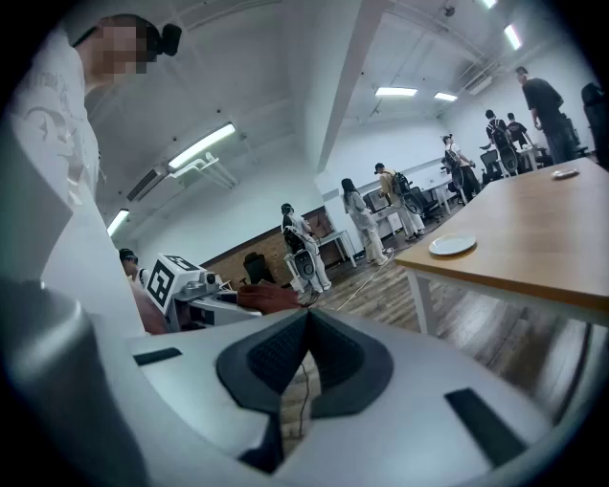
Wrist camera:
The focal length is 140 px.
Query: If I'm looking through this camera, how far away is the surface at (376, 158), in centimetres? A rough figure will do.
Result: Approximately 302 cm.
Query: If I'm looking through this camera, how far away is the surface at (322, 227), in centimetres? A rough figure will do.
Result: Approximately 315 cm.
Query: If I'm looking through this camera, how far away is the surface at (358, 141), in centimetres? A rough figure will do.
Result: Approximately 297 cm.
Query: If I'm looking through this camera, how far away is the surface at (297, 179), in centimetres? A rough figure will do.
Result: Approximately 303 cm.
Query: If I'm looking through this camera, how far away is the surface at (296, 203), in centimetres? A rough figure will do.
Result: Approximately 308 cm.
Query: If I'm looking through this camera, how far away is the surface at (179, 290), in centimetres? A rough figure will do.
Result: Approximately 15 cm.
